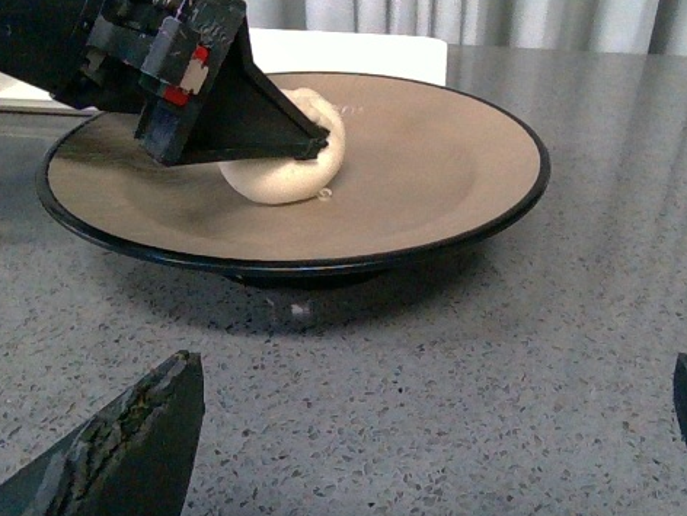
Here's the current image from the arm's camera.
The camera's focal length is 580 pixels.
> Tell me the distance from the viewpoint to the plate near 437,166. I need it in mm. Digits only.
295
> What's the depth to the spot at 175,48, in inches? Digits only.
7.4
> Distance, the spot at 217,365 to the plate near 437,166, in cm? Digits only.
15.1
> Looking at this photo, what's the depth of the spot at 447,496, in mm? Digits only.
166
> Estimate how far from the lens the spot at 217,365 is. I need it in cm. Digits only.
21.3
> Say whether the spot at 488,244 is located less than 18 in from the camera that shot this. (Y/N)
Y
